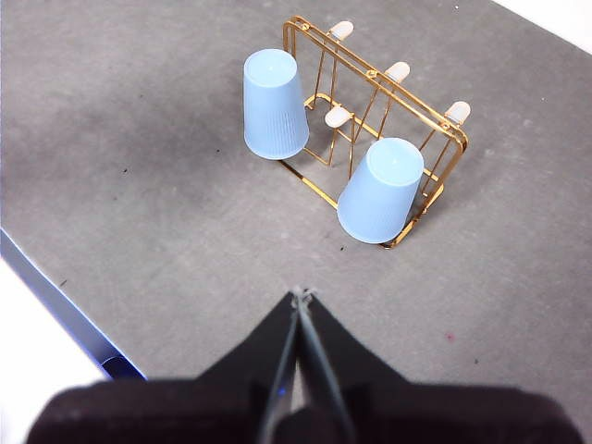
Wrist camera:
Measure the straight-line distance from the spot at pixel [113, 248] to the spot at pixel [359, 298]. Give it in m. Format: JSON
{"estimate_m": 0.301}
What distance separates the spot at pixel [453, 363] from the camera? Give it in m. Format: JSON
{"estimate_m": 0.468}
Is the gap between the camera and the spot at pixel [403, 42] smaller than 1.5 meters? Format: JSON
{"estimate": true}
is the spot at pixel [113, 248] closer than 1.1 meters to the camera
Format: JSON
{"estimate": true}
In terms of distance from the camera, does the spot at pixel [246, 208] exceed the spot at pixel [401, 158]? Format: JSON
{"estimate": true}
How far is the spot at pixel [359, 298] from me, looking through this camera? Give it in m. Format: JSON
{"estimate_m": 0.494}
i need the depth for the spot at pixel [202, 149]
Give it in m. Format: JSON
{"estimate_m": 0.567}
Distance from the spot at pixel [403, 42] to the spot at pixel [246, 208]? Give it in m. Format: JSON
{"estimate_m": 0.377}
